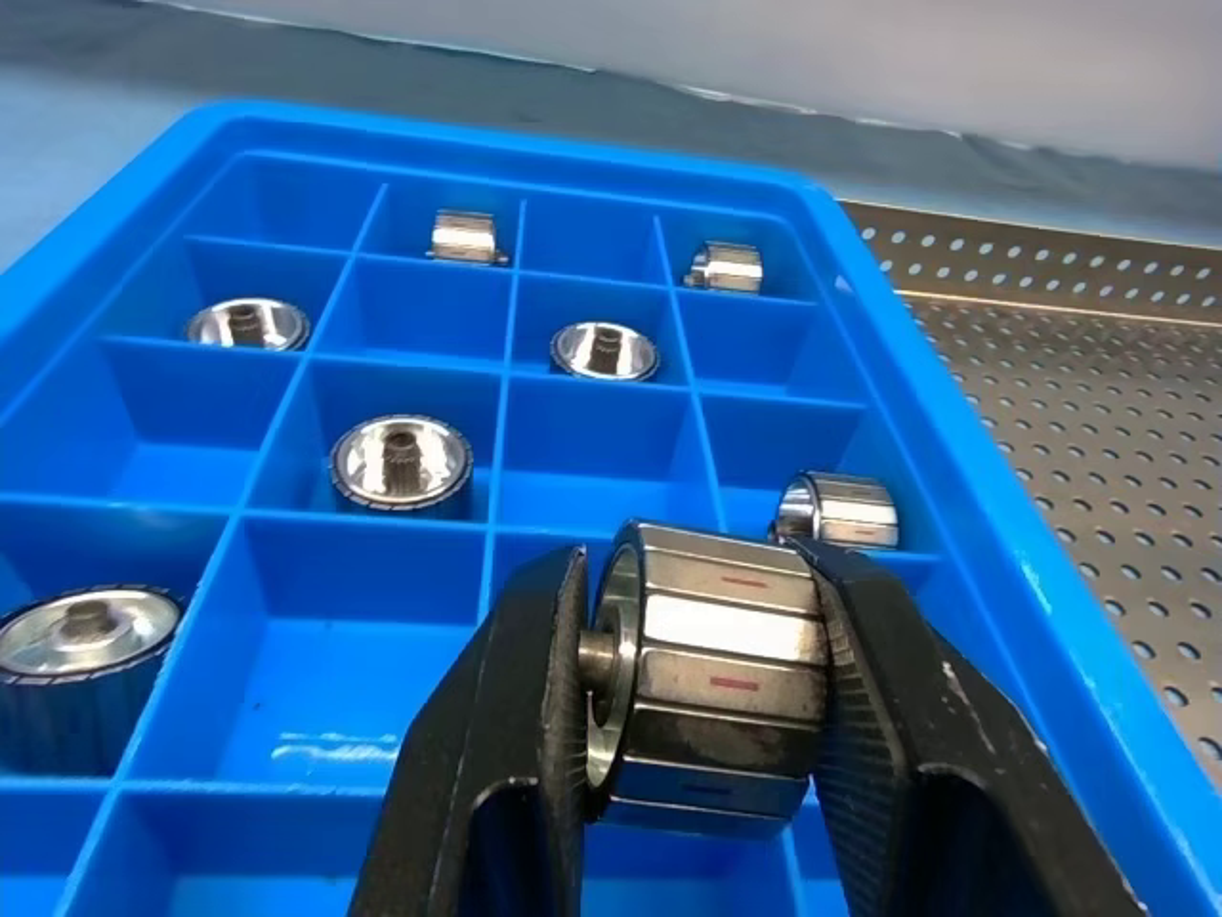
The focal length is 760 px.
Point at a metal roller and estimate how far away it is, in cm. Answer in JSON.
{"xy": [701, 658], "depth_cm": 7.7}
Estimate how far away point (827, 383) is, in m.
0.240
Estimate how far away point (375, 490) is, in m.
0.176
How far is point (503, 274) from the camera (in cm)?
23.4
